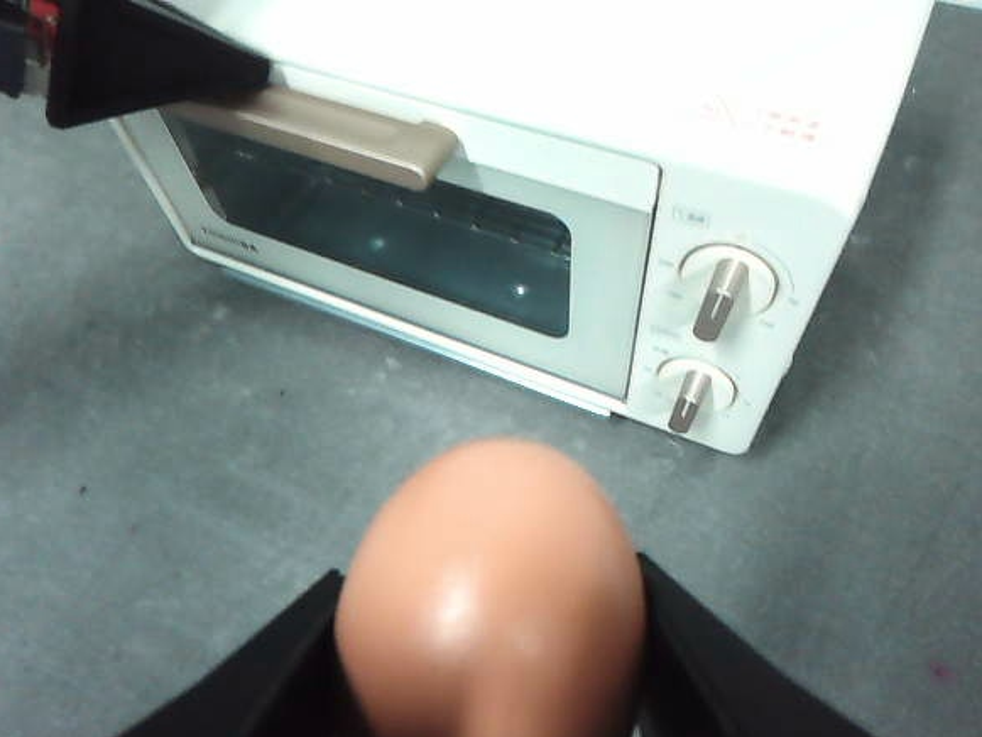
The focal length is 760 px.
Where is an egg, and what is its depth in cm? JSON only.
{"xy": [491, 617], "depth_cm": 8.3}
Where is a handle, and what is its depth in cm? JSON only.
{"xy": [392, 151], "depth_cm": 28.3}
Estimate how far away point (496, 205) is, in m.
0.343
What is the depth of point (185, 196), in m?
0.437
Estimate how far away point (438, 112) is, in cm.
28.8
